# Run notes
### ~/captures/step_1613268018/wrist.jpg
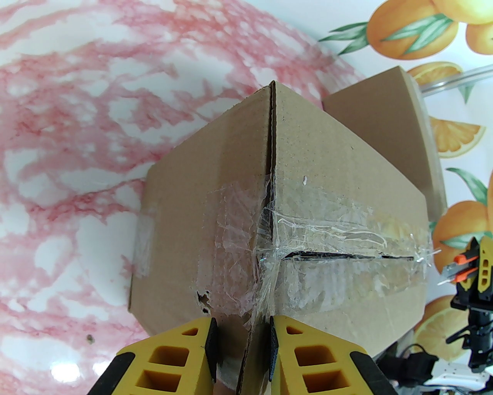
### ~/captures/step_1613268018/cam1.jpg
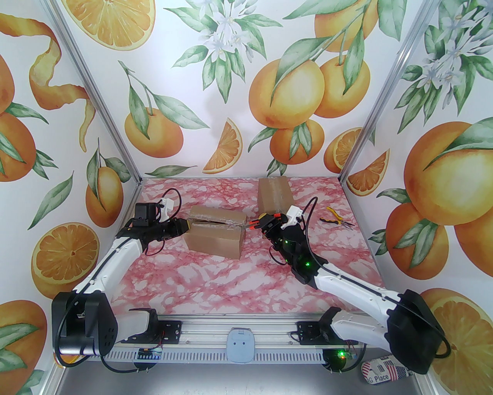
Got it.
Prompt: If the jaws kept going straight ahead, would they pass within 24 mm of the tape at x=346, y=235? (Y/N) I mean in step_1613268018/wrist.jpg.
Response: N.

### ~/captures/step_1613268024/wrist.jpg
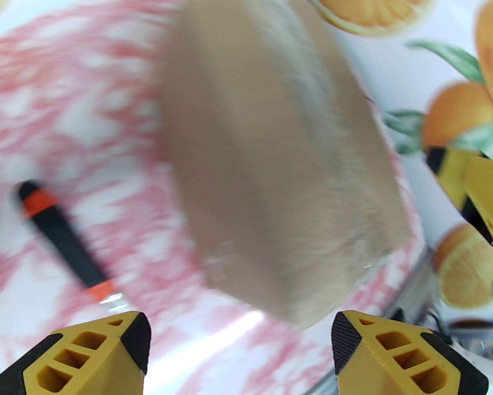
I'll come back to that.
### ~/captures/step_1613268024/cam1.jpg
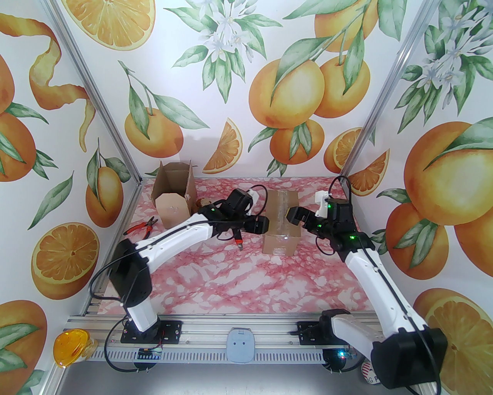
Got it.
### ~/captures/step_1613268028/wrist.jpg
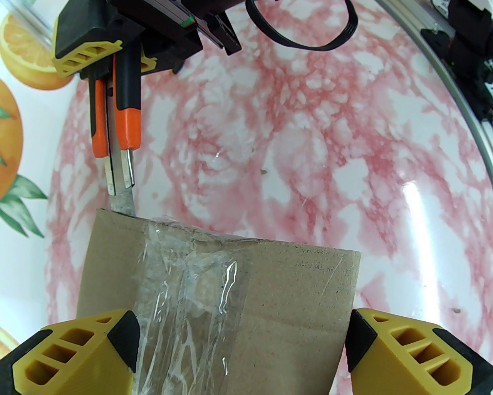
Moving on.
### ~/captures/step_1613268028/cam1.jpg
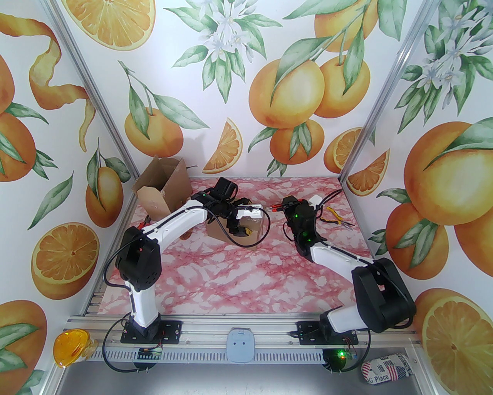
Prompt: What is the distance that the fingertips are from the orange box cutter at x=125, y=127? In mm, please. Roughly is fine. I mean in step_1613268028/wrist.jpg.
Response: 94 mm.

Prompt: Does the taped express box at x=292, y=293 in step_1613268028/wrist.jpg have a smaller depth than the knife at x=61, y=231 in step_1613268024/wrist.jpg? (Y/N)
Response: Y.

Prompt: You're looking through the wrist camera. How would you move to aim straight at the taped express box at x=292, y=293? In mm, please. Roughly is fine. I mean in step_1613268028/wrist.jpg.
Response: Right by 24 mm, up by 13 mm.

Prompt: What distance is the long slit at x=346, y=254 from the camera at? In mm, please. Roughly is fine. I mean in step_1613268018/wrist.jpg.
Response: 116 mm.

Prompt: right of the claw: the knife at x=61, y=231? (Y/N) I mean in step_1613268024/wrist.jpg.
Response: N.

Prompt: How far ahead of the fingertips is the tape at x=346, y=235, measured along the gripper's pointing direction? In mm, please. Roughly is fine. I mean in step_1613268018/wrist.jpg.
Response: 31 mm.

